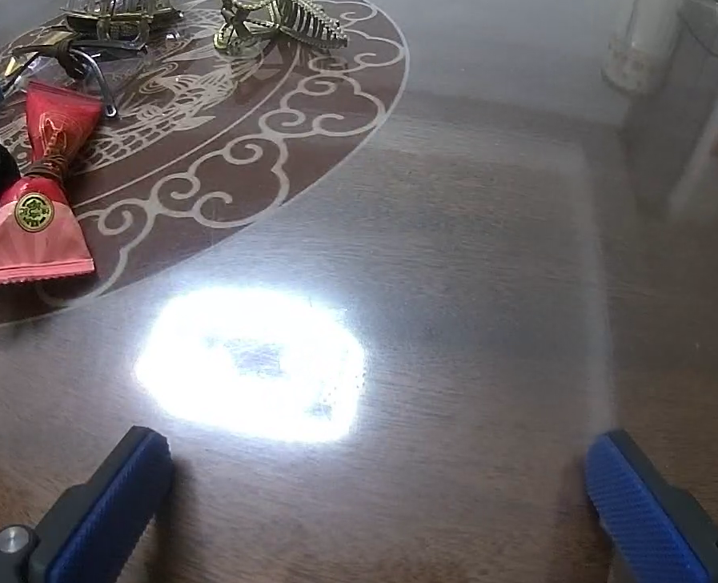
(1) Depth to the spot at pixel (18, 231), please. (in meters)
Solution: 0.16 meters.
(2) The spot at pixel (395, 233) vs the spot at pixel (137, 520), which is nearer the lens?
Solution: The spot at pixel (137, 520).
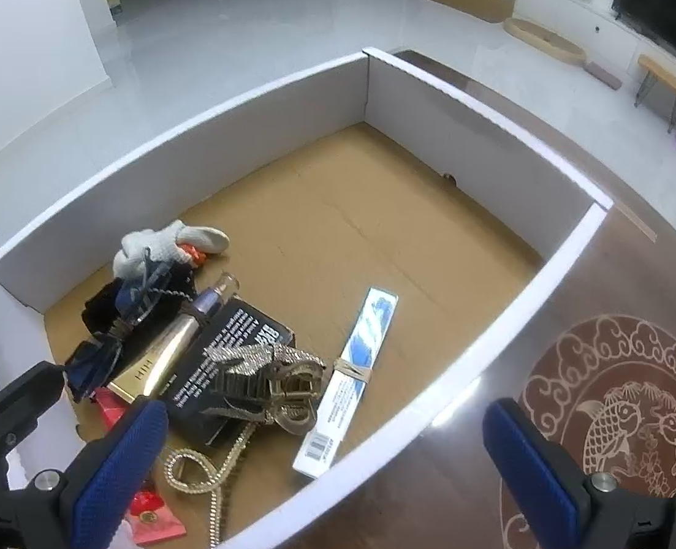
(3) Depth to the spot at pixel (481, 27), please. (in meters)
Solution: 2.32 meters.
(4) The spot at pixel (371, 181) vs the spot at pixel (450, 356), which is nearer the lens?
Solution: The spot at pixel (450, 356).
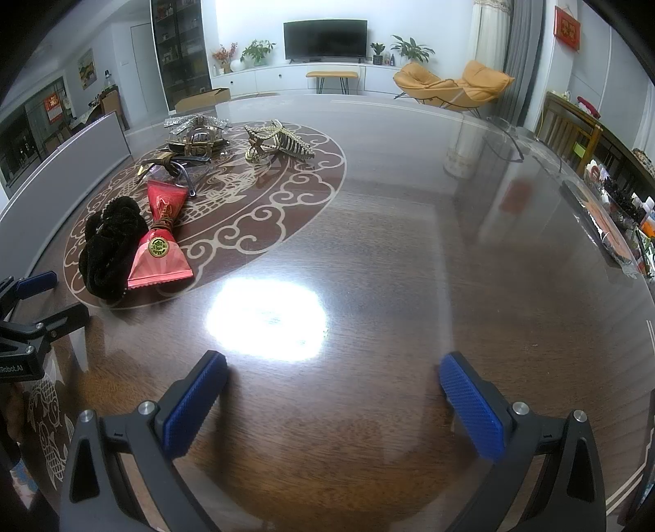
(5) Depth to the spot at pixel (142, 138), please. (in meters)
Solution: 0.40 meters.
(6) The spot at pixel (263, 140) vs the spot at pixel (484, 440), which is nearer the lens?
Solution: The spot at pixel (484, 440).
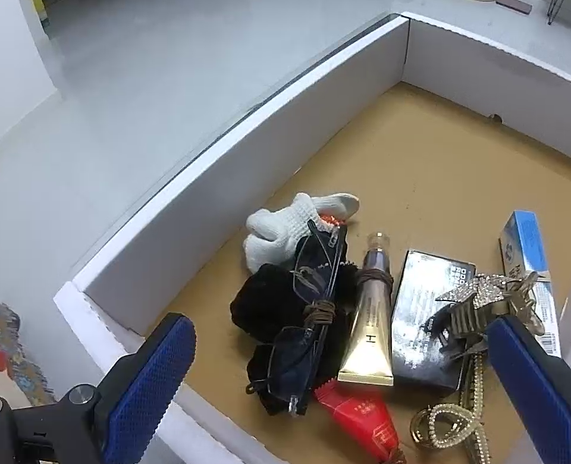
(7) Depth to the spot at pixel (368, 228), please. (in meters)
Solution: 0.33 meters.
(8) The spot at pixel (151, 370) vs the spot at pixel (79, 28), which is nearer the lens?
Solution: The spot at pixel (151, 370).
